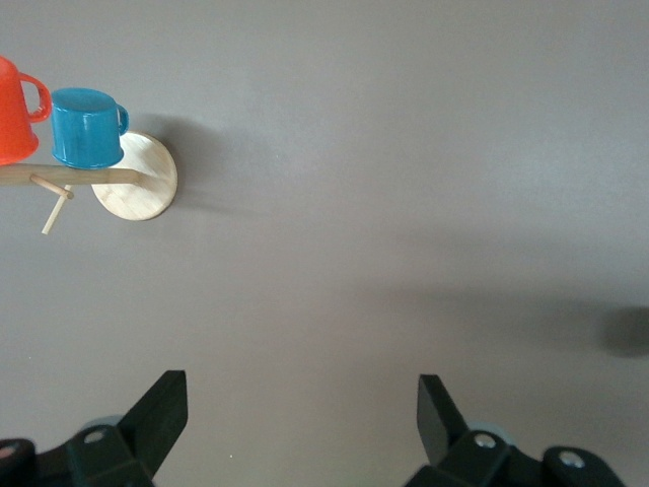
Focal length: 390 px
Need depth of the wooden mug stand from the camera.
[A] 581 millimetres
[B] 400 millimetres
A
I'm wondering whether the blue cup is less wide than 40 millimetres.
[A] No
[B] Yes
A
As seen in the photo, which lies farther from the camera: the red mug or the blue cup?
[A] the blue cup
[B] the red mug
A
